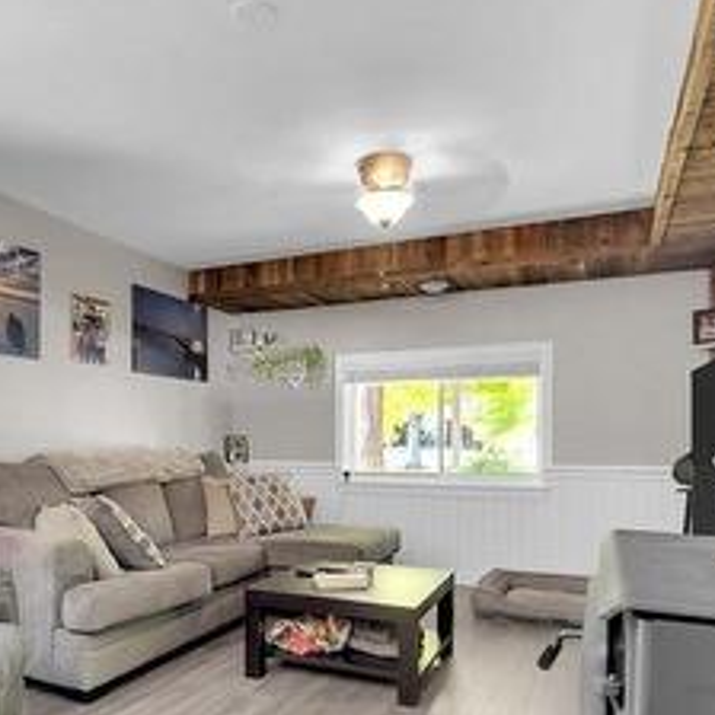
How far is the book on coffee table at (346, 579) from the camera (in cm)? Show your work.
Opposite edges: (311, 577), (372, 577)
Actual span ≈ 27.7 cm
Span in pixels = 372 - 311 = 61 px
Focal length ≈ 630 px
Depth = focal length * actual span / span in pixels = 630 * 27.7 / 61 = 286.1 cm
